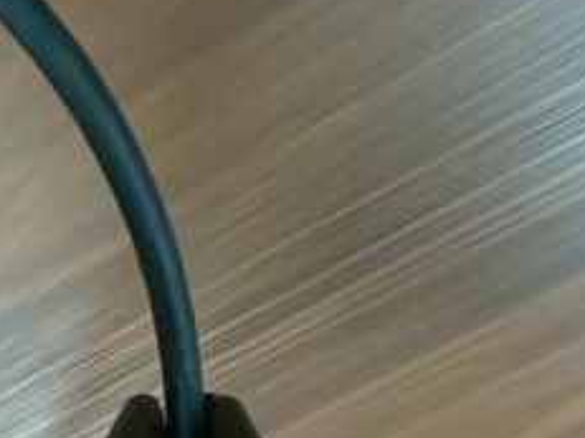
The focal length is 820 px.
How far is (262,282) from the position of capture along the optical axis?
0.127 meters

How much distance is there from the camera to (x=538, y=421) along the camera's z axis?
15.6cm

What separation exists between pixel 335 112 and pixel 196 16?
0.082 ft

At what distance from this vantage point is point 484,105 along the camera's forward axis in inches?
4.91

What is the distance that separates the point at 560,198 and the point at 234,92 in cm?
5.7

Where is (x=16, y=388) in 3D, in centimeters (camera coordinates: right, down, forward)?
(-4.2, 2.6, 12.3)

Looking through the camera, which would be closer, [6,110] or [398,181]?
[6,110]

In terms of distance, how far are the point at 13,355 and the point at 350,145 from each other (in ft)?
0.193

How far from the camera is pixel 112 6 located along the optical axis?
0.102 meters

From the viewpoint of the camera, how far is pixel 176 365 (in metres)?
0.095

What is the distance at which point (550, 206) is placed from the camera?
13.6 cm

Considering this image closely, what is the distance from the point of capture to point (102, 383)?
0.417 feet

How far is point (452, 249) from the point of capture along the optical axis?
0.441ft

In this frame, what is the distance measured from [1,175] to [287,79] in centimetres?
4.2

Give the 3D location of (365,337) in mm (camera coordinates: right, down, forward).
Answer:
(11, 19, 137)

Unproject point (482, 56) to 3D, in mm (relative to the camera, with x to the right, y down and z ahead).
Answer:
(27, -24, 121)

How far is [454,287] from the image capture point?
138 mm

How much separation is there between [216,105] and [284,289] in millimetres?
32
